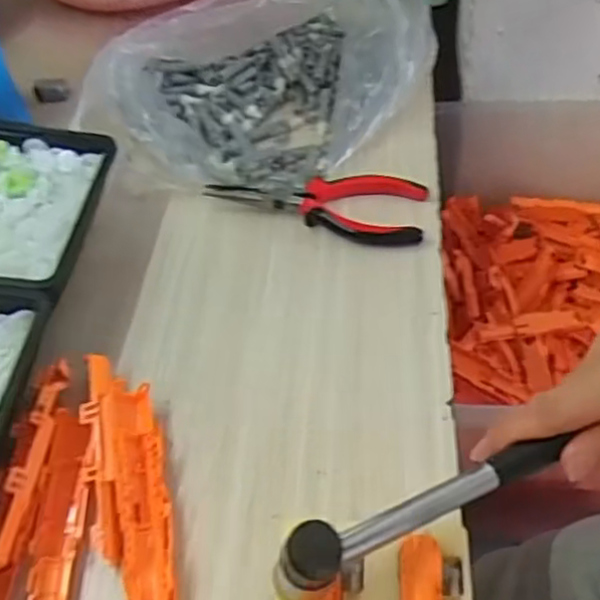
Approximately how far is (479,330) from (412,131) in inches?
10.23

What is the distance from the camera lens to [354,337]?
449 mm

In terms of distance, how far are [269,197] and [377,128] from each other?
10.8 cm

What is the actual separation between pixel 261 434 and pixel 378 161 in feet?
0.820

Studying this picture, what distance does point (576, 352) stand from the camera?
2.405 feet

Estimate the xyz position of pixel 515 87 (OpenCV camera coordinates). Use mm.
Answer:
(212, -209, 674)

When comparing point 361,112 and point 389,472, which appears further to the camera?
point 361,112

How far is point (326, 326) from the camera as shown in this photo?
1.490 feet

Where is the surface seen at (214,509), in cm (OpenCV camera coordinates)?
(-4.5, 11.1, 37.9)

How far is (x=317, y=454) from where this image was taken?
396 mm

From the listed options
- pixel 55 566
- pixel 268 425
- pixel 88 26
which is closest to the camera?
pixel 55 566

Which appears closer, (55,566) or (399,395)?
(55,566)

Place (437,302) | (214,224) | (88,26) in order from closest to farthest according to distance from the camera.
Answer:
(437,302)
(214,224)
(88,26)

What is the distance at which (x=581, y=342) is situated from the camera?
0.735 m

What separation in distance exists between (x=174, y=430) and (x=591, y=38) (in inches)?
20.44

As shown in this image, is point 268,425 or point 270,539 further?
point 268,425

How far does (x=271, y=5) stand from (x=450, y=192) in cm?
30.0

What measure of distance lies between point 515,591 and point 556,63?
1.566 ft

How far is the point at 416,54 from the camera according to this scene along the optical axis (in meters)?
0.564

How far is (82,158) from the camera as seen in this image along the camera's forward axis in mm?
498

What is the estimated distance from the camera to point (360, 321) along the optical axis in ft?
1.496

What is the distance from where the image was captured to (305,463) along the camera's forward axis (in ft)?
1.288

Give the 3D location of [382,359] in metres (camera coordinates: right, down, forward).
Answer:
(0.052, 0.037, 0.437)
